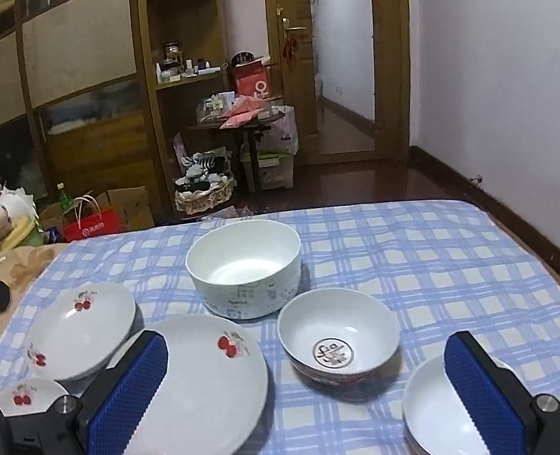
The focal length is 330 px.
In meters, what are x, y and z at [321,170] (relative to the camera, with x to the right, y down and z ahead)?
(0.267, -0.374, 2.120)

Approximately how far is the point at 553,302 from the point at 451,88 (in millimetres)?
1634

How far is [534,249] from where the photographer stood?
3.521 ft

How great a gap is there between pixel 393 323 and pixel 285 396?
0.125 m

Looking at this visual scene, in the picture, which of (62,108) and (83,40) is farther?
(62,108)

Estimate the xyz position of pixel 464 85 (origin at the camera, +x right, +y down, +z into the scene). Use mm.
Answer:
(966, -772, 1430)

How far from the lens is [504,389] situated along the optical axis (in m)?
0.062

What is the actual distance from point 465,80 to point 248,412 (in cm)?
179.5

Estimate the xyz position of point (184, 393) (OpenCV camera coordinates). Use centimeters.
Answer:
(-10.1, 16.9, 29.9)

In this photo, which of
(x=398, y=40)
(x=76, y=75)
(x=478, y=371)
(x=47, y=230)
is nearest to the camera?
(x=478, y=371)

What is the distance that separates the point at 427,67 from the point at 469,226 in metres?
1.723

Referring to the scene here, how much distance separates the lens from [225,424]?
0.254 m

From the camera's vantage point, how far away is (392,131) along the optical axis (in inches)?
82.74

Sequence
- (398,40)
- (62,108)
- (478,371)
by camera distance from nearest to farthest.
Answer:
(478,371) < (62,108) < (398,40)

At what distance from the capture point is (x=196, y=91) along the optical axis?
5.001 feet

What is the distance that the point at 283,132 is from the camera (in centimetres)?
164.0

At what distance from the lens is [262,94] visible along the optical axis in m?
1.755

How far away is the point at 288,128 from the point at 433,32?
111.0 centimetres

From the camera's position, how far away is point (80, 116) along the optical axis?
4.604ft

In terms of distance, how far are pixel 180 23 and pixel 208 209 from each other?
96.8 centimetres

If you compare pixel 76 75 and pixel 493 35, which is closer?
pixel 493 35

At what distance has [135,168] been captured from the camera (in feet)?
4.937

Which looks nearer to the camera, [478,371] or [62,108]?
[478,371]
